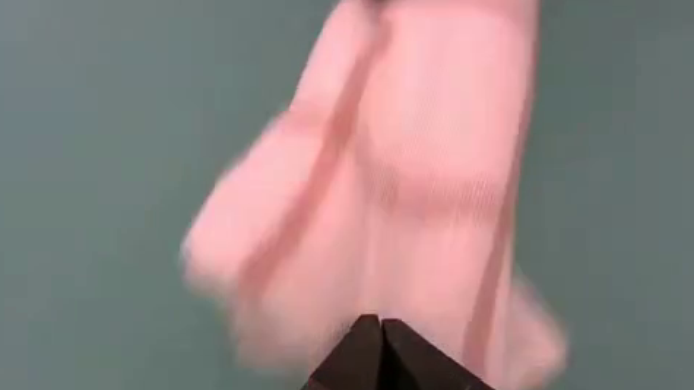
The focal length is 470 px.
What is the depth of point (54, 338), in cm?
12.7
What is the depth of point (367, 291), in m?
0.128
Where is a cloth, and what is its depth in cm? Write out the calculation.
Location: (352, 225)
Edge pixels: (209, 195), (515, 195)
Apparent size = 515 - 209 = 306 px
True size ≈ 8.9 cm
Depth = focal length · true size / apparent size = 470 · 8.9 / 306 = 13.7 cm
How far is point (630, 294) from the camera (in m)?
0.125
